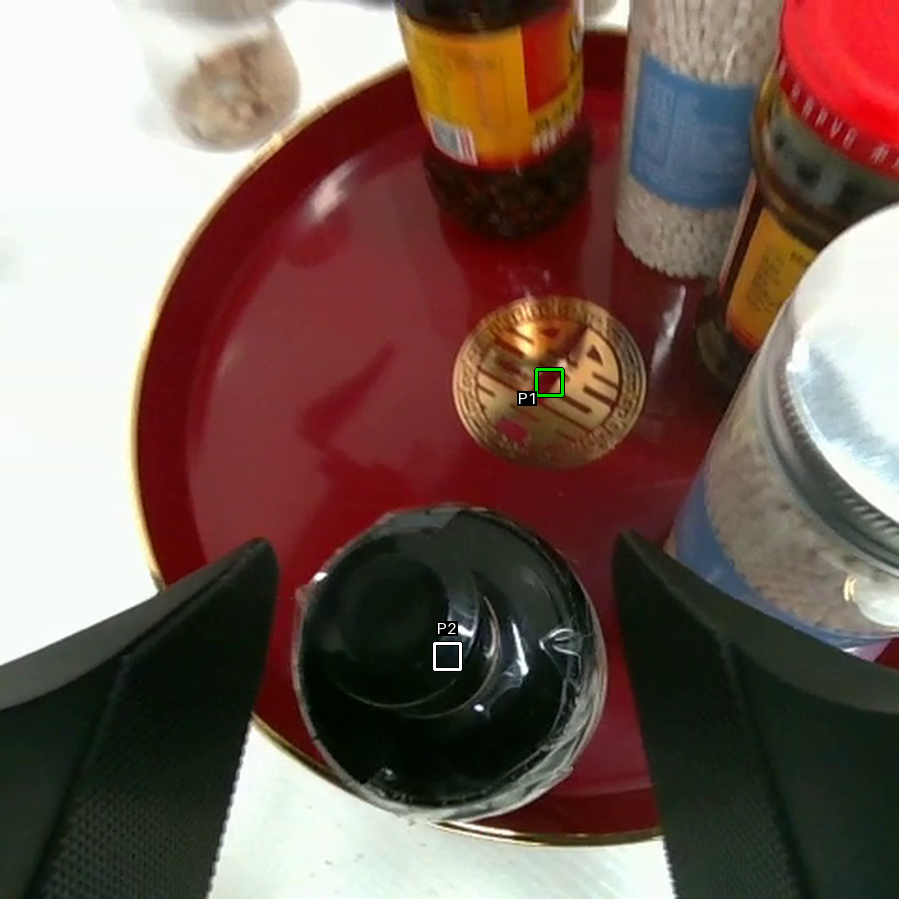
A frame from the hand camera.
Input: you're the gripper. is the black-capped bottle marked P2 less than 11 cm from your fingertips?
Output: yes
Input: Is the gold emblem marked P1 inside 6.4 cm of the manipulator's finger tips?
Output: no
